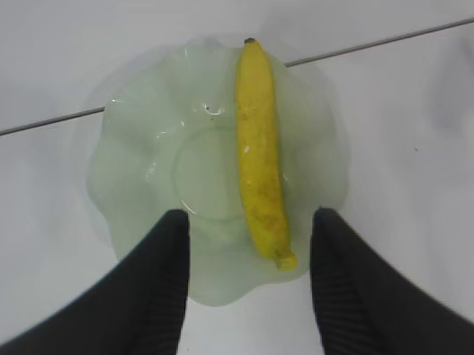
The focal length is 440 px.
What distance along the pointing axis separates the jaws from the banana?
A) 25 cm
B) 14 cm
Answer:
A)
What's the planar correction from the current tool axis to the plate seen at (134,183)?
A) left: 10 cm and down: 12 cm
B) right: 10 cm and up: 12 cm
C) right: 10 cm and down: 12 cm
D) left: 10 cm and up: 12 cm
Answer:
A)
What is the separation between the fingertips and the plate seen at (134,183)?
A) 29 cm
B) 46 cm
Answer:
A)
